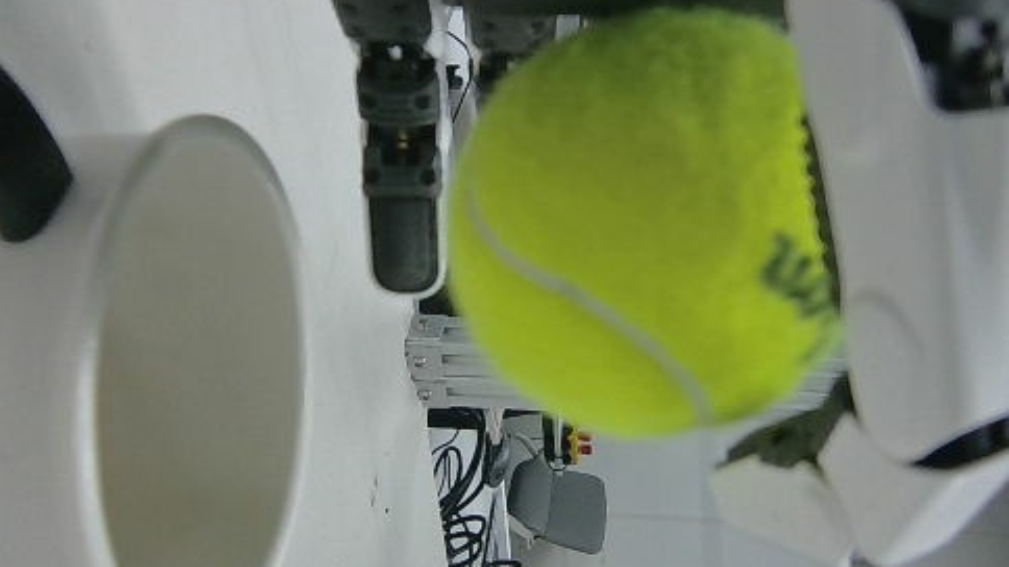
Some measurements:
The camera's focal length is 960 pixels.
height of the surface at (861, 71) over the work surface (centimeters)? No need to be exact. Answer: 18
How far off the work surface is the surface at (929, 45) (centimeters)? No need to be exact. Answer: 18
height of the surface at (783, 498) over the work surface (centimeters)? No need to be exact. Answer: 18
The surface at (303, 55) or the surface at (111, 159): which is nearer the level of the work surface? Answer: surface at (303, 55)
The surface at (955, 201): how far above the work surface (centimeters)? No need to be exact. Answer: 18
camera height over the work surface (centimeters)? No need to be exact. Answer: 16
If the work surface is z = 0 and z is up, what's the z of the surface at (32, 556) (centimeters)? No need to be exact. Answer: 7
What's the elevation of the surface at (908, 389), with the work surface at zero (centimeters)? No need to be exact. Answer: 18
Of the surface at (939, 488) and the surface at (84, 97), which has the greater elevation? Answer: surface at (939, 488)
